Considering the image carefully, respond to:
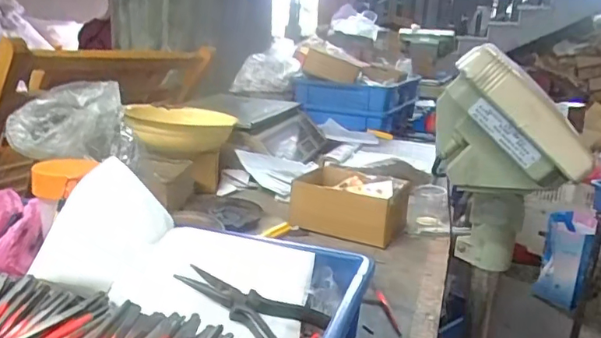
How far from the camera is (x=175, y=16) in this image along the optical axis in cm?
134.4

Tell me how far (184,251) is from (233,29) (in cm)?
96.8

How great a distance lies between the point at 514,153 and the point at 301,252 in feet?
0.74

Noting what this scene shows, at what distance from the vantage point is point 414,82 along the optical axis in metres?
1.69

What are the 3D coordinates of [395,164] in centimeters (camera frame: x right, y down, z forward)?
(14.0, -0.6, 77.5)

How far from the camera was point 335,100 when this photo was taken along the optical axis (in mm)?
1404

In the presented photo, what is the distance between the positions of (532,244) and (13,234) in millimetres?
2063

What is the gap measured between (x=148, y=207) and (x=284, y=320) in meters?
0.17

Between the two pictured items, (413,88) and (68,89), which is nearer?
(68,89)

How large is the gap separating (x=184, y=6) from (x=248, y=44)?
0.611ft

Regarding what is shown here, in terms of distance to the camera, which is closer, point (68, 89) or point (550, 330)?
point (68, 89)

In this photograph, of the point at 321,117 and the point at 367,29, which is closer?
the point at 321,117

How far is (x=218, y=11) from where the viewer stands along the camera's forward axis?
1.33 m

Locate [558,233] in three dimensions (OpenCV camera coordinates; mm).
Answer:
(878, 218, 1781)

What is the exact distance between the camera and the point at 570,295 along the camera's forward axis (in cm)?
182.3

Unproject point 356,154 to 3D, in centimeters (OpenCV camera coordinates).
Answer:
(12.4, -3.2, 115.0)

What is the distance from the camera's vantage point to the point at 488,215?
614mm

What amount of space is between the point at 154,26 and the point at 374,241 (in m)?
0.94

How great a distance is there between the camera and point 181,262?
0.50 meters

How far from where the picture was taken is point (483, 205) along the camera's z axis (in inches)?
24.19

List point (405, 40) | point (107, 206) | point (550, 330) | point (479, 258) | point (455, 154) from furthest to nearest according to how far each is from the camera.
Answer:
point (405, 40) → point (550, 330) → point (479, 258) → point (455, 154) → point (107, 206)

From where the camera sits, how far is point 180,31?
1.37 m

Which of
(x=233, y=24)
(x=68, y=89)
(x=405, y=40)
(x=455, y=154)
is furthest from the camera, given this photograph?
(x=405, y=40)
